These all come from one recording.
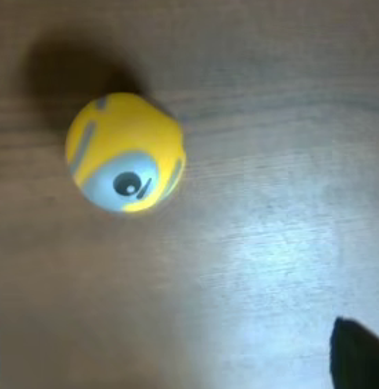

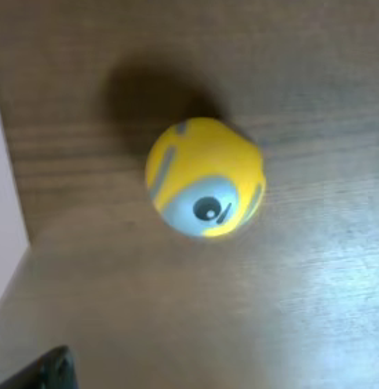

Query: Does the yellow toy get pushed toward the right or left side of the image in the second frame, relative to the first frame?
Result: right
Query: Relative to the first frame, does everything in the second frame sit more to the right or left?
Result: right
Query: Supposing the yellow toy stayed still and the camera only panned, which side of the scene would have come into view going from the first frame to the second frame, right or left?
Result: left
